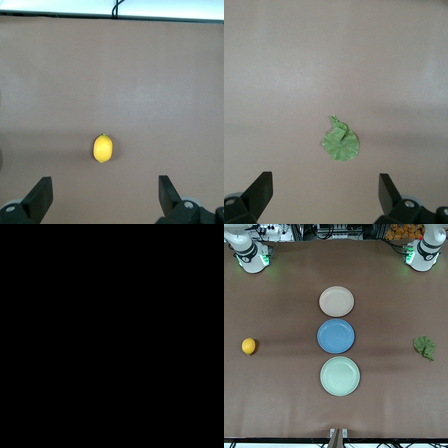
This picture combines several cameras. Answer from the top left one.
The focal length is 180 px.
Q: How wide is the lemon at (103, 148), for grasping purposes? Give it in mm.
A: 63 mm.
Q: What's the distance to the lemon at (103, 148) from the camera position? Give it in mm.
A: 560 mm.
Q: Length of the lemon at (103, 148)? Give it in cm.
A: 9.0 cm.
